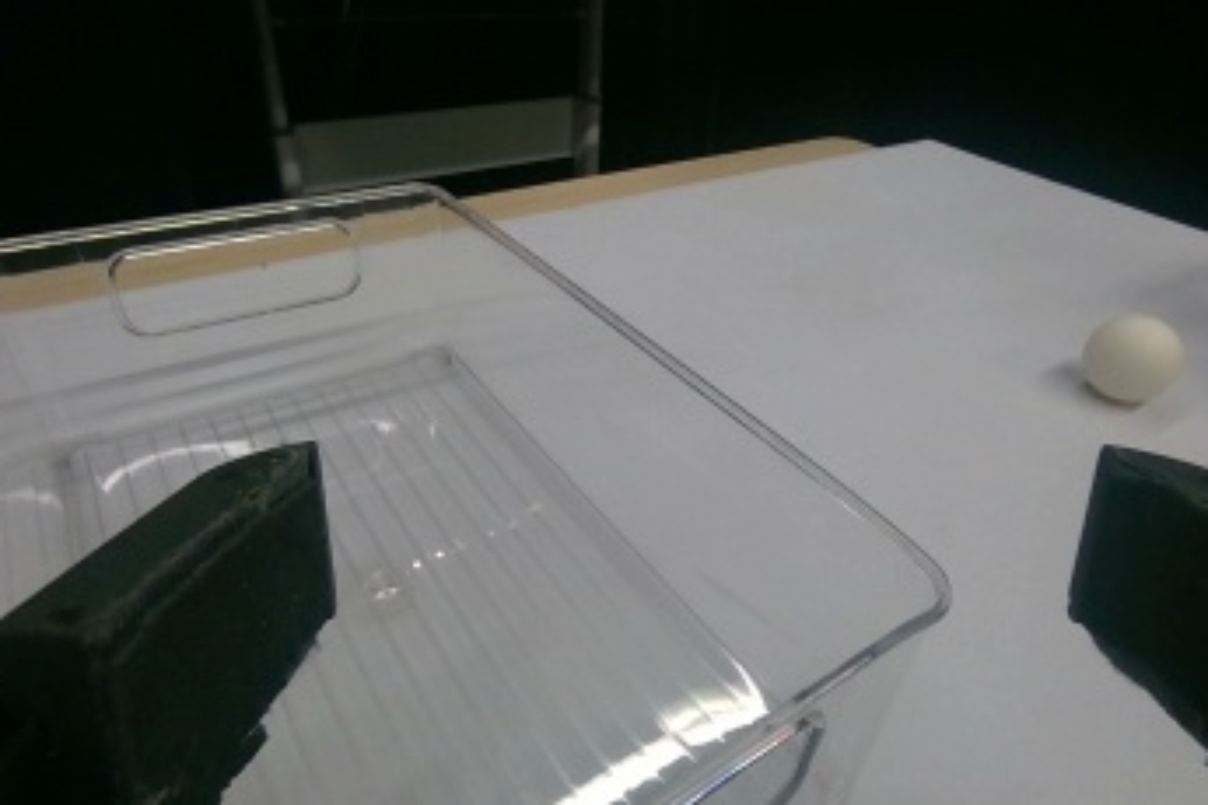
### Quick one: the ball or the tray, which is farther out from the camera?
the ball

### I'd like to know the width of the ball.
1.7 inches

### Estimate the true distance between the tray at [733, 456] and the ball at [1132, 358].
9.7 inches

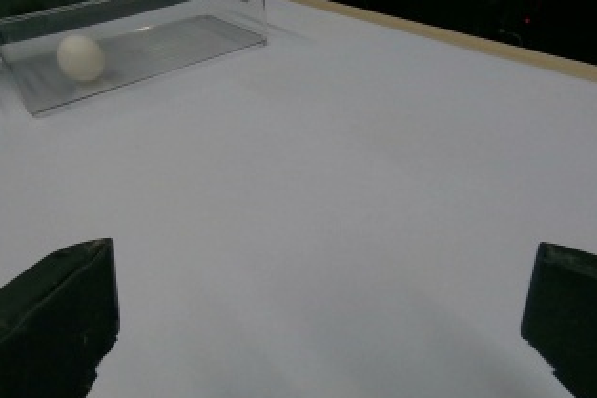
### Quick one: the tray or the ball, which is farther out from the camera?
the tray

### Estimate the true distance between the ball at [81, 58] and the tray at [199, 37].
5.2 inches

